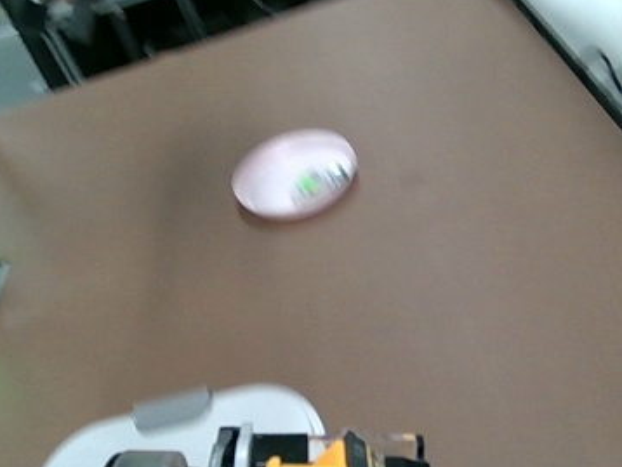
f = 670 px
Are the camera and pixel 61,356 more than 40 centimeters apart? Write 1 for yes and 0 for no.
1
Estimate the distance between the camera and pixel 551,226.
Around 80.2 centimeters.
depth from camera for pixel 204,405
Around 53.7 centimeters.
